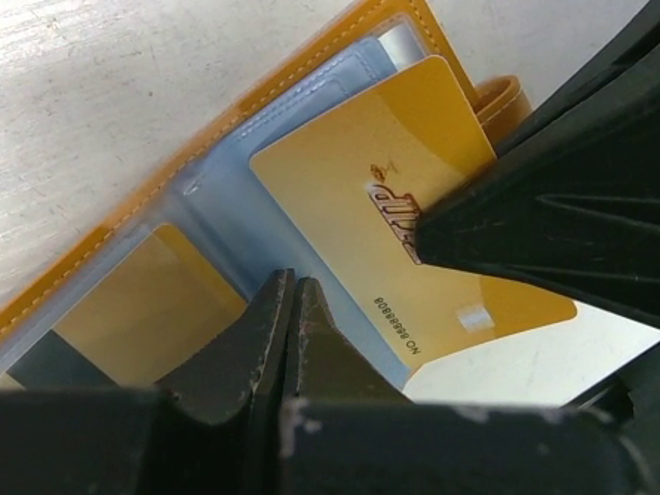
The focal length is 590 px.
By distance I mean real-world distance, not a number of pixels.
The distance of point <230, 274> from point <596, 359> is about 15.8 cm.
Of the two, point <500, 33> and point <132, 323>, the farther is point <500, 33>.
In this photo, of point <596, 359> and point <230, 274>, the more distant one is point <596, 359>.
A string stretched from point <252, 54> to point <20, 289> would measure 8.0 cm.
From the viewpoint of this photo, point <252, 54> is 14.4 cm away.
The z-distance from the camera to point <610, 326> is 23.1 cm.
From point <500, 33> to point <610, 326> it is 12.6 cm.
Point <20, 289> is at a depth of 13.5 cm.
